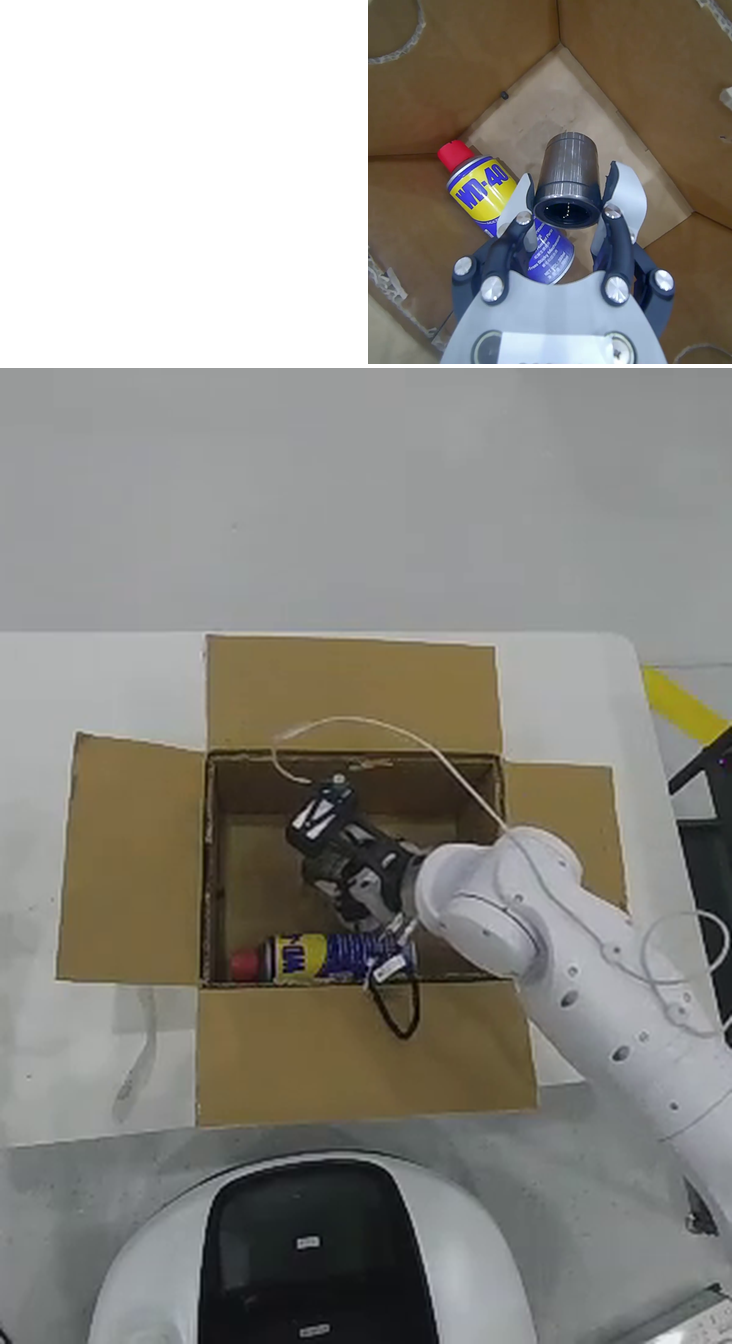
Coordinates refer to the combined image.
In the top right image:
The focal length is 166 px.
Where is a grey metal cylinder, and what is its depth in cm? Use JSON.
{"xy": [570, 179], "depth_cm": 10.4}
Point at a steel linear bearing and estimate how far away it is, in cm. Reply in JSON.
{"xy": [570, 155], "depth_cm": 11.6}
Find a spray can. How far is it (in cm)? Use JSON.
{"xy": [479, 182], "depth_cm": 16.7}
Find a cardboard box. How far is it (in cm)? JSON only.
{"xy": [639, 86], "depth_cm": 13.9}
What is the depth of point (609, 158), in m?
0.216
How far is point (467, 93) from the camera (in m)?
0.162
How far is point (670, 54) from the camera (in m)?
0.092
